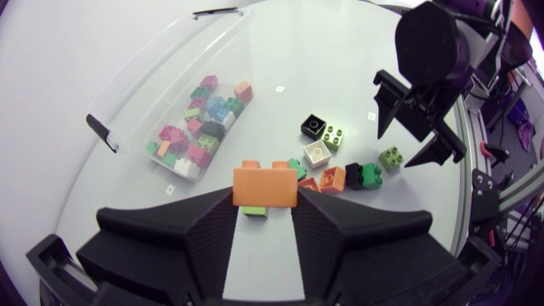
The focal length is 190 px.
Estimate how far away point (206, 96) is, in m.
0.257
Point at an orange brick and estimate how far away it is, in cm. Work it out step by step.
Position in the image: (265, 184)
Edge pixels: (233, 184), (297, 184)
Size in the image = 297 − 233 = 64 px
Actual size ≈ 3.2 cm
Distance = focal length × actual size / size in the image = 190 × 3.2 / 64 = 9.5 cm
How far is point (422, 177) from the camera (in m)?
0.241
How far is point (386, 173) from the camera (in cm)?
26.1
